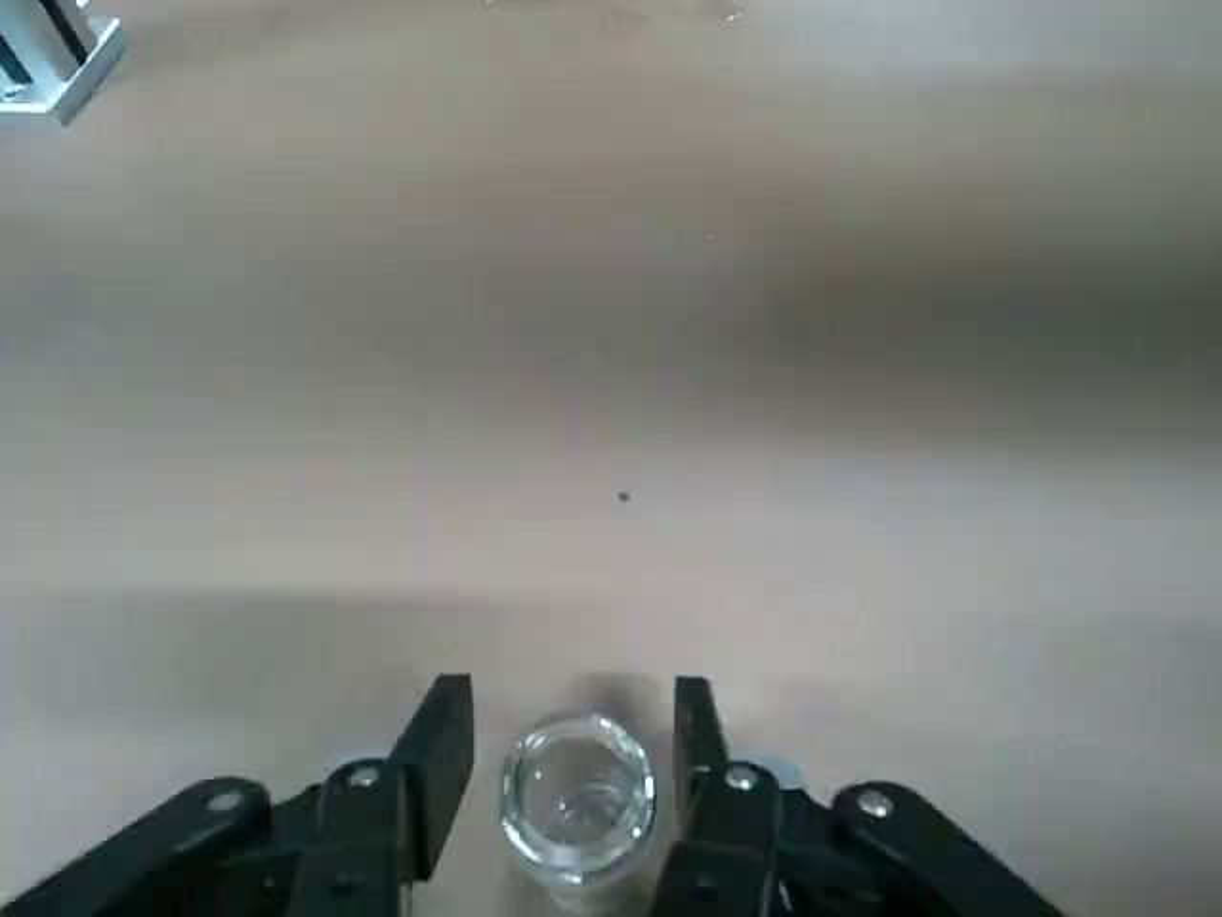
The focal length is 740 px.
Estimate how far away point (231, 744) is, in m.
0.185
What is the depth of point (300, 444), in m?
0.236
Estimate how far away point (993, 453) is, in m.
0.228
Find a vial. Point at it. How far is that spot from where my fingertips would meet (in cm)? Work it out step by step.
Where the fingertips would meet: at (575, 709), depth ≈ 15.6 cm
Vial: at (579, 788), depth ≈ 16.2 cm
Forward = object depth - fingertip depth = 16.2 - 15.6 = 0.6 cm
Right of the fingertips ≈ 0.1 cm
Down from the fingertips ≈ 1.9 cm
Distance = √(forward² + right² + down²) = √(0.6² + 0.1² + 1.9²) = 2.0 cm
